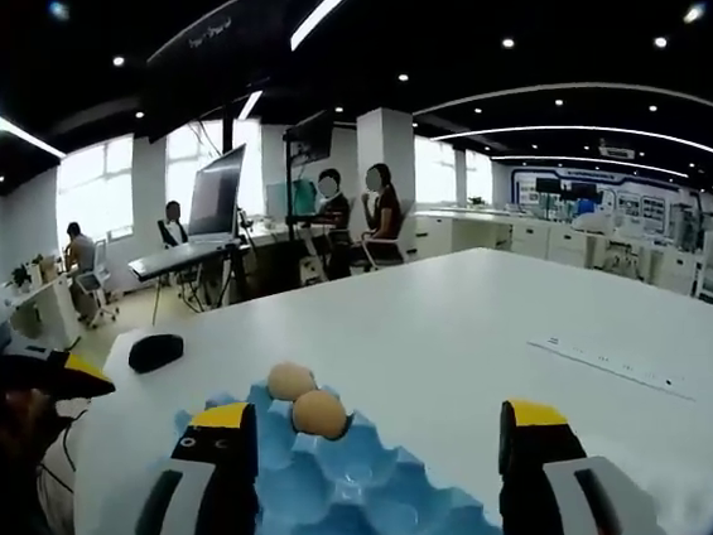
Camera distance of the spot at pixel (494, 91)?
290.5 cm
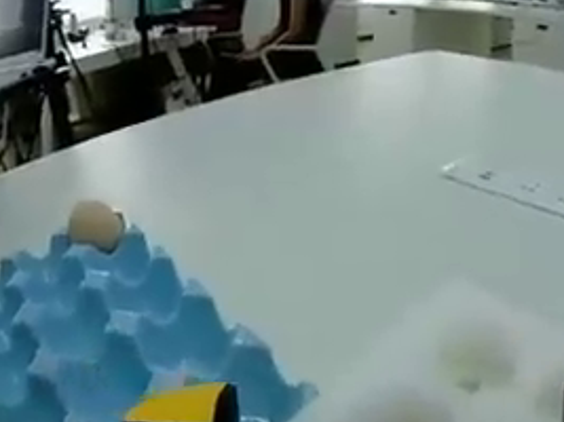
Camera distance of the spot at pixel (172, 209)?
39.9 cm
